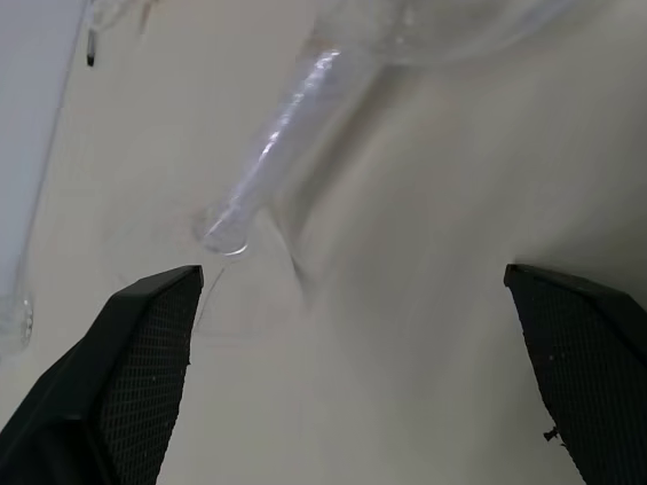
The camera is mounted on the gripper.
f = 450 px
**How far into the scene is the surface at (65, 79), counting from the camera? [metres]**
0.543 m

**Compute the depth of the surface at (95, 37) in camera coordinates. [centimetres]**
47.7 cm

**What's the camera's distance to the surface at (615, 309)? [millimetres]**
73 mm

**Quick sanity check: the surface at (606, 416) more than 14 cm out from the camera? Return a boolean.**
false

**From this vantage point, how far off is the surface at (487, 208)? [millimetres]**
113 mm

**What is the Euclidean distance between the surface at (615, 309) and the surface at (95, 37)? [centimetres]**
55.2 cm

